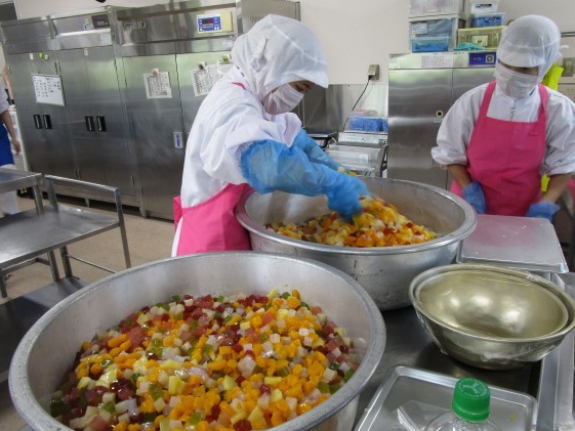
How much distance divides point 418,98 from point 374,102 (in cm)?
77

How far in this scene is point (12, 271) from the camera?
3.74m

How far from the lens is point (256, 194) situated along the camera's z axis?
4.87 feet

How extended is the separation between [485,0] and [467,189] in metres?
1.99

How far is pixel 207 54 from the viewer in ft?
13.2

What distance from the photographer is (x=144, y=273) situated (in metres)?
1.06

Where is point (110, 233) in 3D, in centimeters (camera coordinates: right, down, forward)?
(-185, 19, 459)

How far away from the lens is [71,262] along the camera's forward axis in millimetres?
4015

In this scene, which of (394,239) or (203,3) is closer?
(394,239)

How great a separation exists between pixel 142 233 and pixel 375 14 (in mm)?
3152

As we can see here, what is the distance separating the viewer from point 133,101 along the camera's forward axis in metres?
4.68

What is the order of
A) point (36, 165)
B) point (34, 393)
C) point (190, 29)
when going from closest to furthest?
point (34, 393) → point (190, 29) → point (36, 165)

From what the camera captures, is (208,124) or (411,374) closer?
(411,374)

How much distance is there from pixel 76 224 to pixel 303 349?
234 centimetres

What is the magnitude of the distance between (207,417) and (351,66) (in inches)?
156

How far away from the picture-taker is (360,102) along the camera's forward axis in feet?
14.0

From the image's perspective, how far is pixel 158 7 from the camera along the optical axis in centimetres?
412

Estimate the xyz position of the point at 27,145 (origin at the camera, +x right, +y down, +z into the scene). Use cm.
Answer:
(-349, -94, 591)

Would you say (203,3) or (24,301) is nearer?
(24,301)

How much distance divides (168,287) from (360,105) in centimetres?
355

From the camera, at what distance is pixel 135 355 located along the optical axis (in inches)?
36.0

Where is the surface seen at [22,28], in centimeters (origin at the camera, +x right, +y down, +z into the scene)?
(-315, -223, 522)

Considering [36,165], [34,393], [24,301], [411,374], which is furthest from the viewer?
[36,165]
